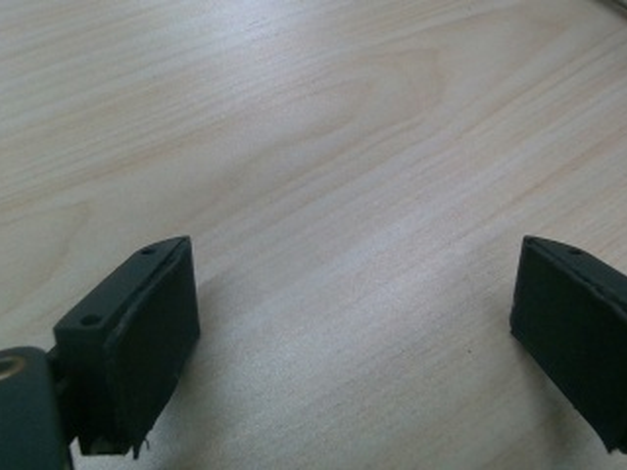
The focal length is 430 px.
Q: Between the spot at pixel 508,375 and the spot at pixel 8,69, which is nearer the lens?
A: the spot at pixel 508,375
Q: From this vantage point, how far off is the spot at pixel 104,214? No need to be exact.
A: 5 in
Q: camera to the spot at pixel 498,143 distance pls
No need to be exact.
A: 5 in
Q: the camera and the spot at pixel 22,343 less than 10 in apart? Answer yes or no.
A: yes
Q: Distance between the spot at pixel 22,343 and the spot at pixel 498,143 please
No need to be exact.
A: 6 in
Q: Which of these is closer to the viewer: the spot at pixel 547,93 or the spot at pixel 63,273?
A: the spot at pixel 63,273
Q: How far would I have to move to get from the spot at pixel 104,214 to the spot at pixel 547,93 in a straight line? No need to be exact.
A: 6 in
